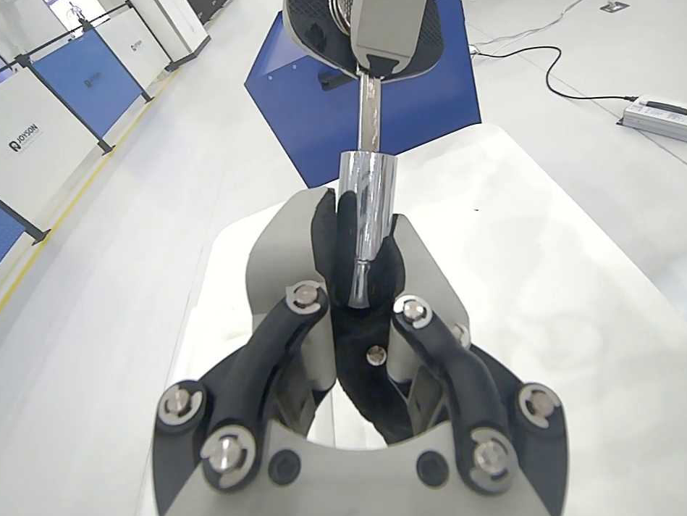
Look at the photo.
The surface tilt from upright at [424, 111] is 0°.
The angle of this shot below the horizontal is 43°.
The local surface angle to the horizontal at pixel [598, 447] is 0°.
